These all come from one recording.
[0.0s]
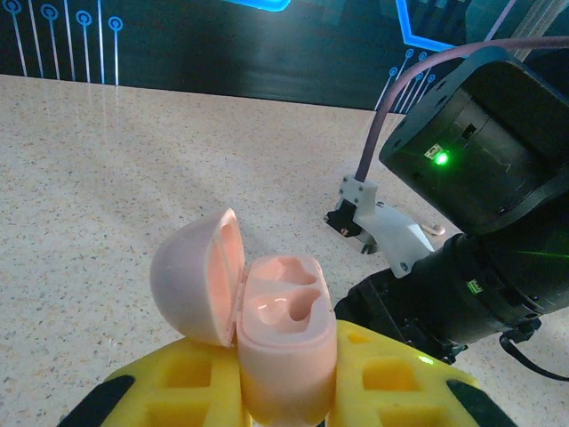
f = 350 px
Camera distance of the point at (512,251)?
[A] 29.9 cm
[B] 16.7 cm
[B] 16.7 cm
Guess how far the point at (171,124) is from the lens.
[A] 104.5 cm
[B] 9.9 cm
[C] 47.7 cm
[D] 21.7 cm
[C] 47.7 cm
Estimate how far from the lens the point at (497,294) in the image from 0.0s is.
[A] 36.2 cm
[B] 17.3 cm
[B] 17.3 cm
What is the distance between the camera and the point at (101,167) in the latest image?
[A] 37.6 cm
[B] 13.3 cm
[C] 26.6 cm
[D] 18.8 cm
[A] 37.6 cm
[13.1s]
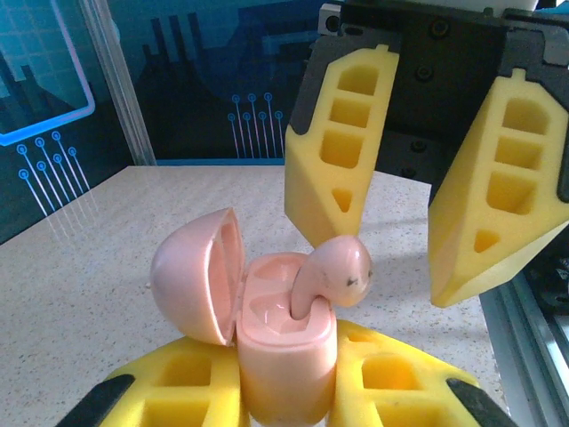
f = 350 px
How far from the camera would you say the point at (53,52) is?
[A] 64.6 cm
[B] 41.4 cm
[A] 64.6 cm
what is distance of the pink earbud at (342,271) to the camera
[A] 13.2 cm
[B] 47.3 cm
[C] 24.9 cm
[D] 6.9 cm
[D] 6.9 cm
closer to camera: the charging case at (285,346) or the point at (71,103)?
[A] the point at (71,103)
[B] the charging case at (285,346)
[B] the charging case at (285,346)
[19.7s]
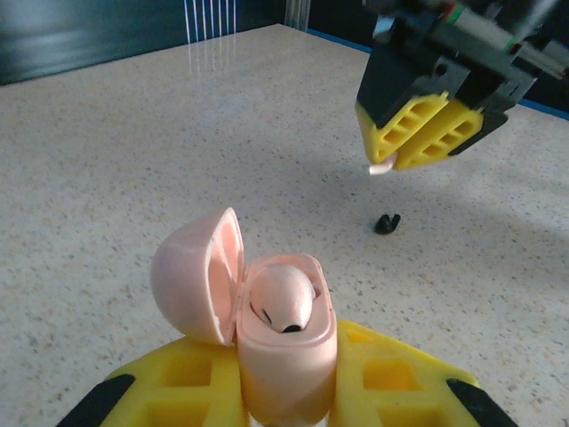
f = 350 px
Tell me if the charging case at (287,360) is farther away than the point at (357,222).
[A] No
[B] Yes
[A] No
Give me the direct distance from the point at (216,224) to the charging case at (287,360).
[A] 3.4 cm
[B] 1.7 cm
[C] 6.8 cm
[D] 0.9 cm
[A] 3.4 cm
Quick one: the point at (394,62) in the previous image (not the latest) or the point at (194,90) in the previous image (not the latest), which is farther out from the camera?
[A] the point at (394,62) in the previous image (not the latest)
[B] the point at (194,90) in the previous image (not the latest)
[B] the point at (194,90) in the previous image (not the latest)
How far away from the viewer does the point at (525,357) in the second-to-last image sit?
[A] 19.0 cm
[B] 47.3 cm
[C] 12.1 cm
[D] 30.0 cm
[D] 30.0 cm
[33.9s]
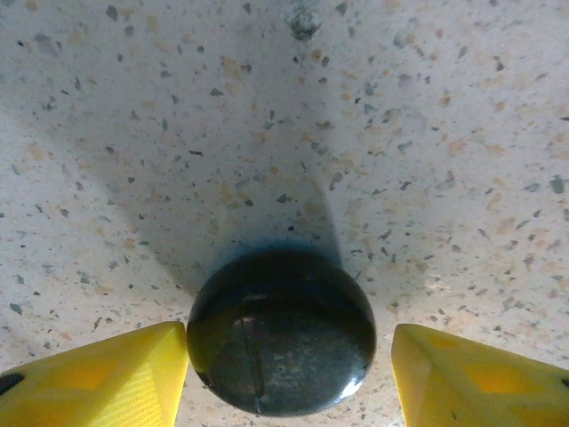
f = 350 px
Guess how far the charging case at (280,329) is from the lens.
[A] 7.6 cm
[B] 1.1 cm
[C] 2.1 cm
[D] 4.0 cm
[A] 7.6 cm
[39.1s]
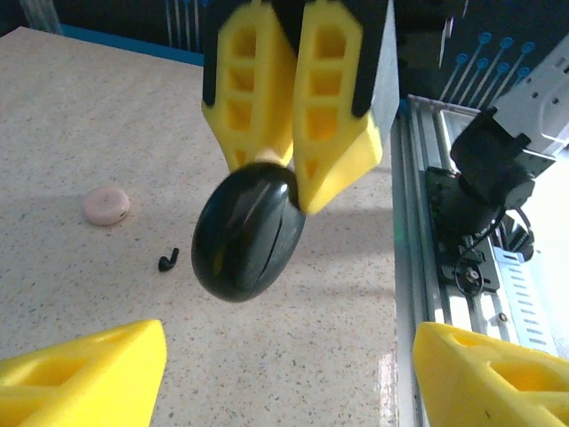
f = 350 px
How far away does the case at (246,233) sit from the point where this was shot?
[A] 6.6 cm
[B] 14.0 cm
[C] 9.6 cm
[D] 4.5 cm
[C] 9.6 cm
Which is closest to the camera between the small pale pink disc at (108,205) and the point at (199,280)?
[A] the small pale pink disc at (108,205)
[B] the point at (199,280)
[B] the point at (199,280)
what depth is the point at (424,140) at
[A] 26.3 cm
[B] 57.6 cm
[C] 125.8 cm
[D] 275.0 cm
[B] 57.6 cm
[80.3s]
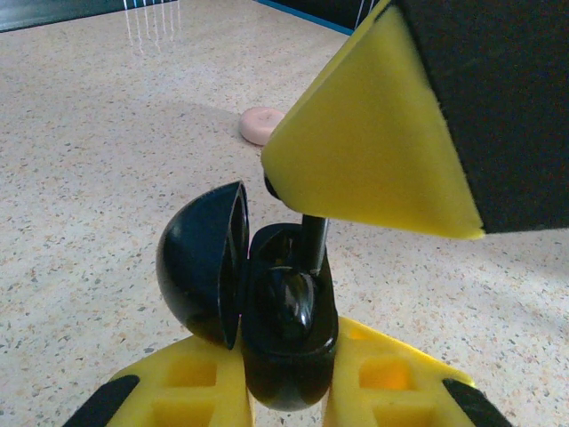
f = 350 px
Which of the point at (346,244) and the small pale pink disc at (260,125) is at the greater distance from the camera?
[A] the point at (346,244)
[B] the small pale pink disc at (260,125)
[B] the small pale pink disc at (260,125)
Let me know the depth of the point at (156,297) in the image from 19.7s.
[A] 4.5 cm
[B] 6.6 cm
[B] 6.6 cm
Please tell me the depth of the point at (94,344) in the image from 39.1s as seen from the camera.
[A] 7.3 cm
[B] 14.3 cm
[A] 7.3 cm
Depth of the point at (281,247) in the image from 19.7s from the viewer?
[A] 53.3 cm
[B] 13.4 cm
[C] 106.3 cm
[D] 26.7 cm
[D] 26.7 cm
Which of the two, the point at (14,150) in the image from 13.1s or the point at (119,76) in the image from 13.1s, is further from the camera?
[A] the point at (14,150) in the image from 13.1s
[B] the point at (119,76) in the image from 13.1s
[B] the point at (119,76) in the image from 13.1s
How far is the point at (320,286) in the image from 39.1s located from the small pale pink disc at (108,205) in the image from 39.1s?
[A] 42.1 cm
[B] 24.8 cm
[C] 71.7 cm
[B] 24.8 cm
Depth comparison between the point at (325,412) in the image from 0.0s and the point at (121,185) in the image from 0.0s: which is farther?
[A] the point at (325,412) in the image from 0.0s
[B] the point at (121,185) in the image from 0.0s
[B] the point at (121,185) in the image from 0.0s
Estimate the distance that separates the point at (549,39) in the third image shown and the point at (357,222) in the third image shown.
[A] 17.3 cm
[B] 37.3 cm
[A] 17.3 cm
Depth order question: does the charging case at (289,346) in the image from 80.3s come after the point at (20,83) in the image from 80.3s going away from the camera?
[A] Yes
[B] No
[B] No
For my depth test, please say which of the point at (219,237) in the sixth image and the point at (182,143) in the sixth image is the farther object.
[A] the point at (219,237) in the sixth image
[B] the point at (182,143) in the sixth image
[B] the point at (182,143) in the sixth image
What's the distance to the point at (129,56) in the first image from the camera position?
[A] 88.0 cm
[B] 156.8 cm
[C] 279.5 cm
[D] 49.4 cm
[D] 49.4 cm
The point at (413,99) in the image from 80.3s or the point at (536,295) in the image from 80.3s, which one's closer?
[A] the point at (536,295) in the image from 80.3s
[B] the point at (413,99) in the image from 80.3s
[B] the point at (413,99) in the image from 80.3s
